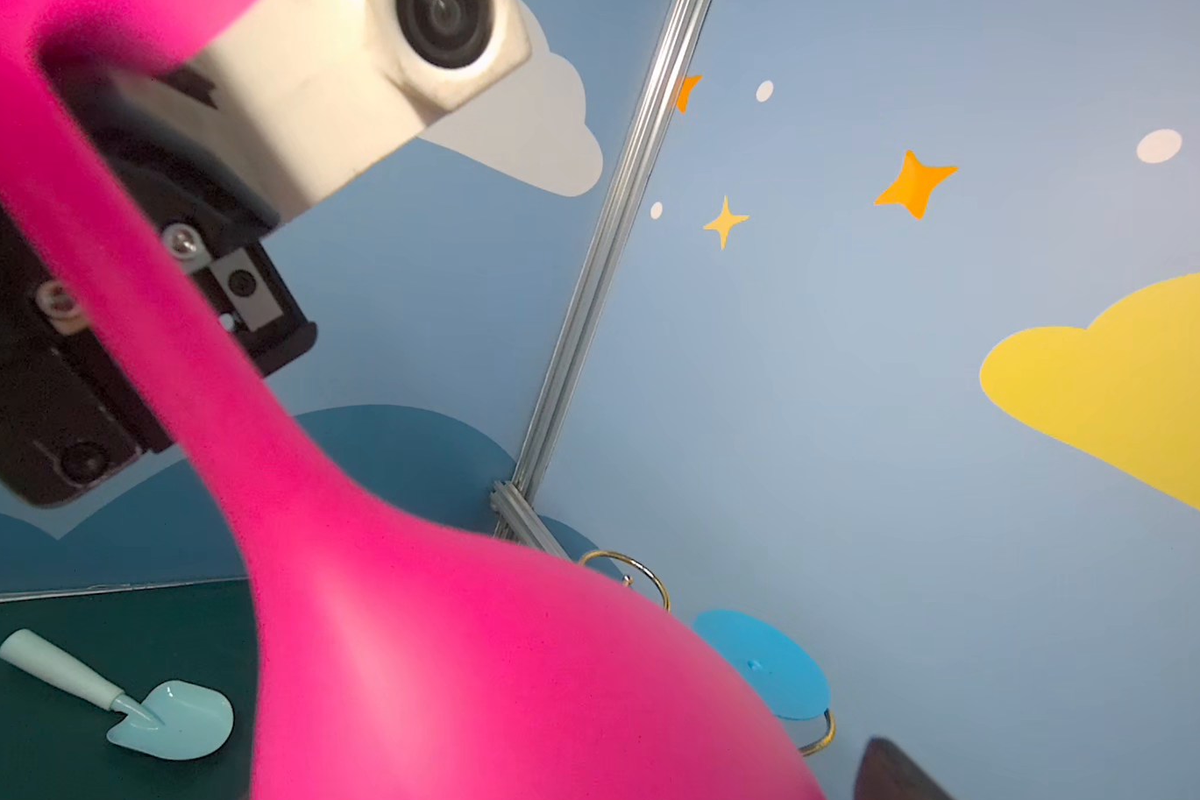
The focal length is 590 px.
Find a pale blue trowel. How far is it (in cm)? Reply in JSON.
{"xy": [177, 725], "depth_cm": 51.9}
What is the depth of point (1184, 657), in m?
0.38
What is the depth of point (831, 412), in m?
0.57
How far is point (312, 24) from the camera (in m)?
0.14
